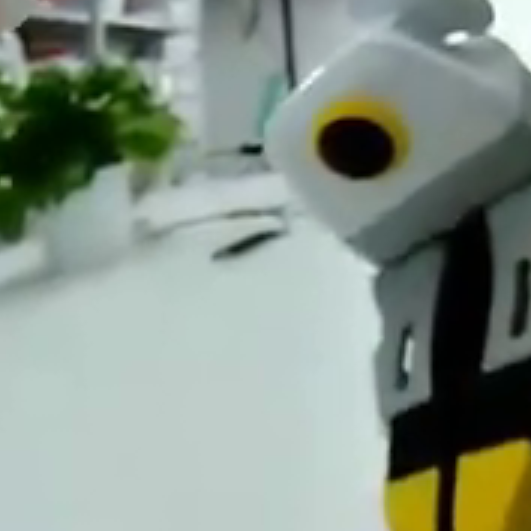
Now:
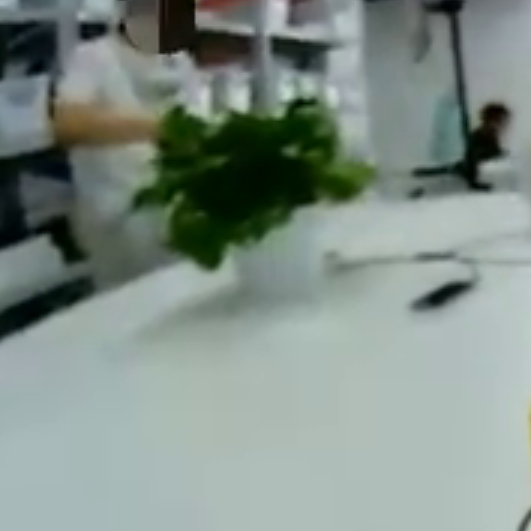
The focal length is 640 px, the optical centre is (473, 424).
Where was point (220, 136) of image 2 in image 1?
[24, 98]
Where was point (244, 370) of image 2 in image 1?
[31, 336]
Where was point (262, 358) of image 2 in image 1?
[52, 323]
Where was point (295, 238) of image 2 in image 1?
[101, 203]
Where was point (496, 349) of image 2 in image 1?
[311, 294]
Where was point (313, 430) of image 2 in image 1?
[86, 382]
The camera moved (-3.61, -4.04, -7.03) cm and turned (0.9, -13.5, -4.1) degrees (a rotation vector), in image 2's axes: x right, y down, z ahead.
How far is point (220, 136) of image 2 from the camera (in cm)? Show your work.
Match in image 1: (24, 98)
Lens distortion: too large to triangulate
Estimated depth ~ 77.1 cm
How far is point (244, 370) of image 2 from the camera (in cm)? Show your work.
Match in image 1: (31, 336)
Lens distortion: too large to triangulate
Estimated depth ~ 62.3 cm
